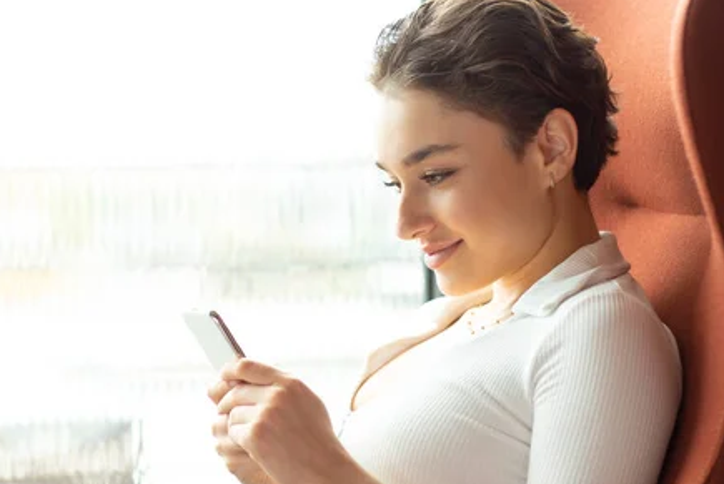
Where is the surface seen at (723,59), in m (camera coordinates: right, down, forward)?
(0.32, -0.16, 1.11)

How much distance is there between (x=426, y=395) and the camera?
1.27m

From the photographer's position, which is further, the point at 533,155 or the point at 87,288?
the point at 87,288

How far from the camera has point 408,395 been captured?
1.30 m

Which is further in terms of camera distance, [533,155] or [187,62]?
[187,62]

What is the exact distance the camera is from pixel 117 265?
1992mm

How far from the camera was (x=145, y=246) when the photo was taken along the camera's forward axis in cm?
200

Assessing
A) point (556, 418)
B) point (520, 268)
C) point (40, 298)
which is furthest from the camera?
point (40, 298)

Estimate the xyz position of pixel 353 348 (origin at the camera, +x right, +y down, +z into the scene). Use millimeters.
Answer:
(-14, 185, 2128)

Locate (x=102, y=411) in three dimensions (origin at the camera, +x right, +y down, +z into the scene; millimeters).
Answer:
(-428, 280, 2010)

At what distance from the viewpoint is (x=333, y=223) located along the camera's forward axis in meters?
2.10

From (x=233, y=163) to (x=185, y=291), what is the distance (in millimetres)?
228

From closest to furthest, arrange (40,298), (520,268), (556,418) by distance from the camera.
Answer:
(556,418), (520,268), (40,298)

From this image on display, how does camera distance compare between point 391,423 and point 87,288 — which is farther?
point 87,288

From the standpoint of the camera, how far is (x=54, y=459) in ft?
6.53

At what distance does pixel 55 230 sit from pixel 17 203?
73 mm

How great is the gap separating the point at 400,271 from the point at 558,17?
34.8 inches

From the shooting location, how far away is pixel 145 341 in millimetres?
2016

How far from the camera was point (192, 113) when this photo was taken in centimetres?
201

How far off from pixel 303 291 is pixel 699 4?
1.10m

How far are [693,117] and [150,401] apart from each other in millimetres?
1180

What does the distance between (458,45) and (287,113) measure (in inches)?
32.4

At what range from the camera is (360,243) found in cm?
212
